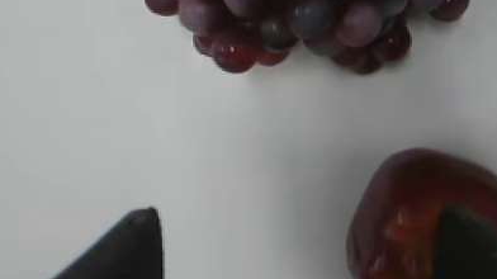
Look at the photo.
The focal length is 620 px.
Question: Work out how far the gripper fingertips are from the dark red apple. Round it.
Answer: ~0.11 m

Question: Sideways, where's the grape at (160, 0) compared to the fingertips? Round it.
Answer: left: 0.06 m

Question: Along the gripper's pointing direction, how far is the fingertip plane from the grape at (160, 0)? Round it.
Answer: ~0.15 m

